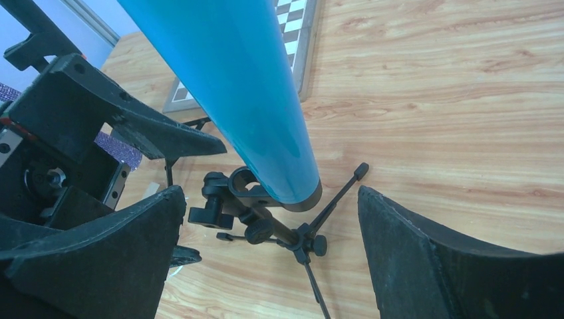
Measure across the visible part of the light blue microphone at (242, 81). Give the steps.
Physical size ≈ 3.2 cm
Opposite edges: (205, 111), (285, 49)
Size in the image = √((285 - 205)² + (111 - 49)²) = 101 px
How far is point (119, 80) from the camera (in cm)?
74.3
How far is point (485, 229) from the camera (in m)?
0.275
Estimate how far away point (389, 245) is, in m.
0.102
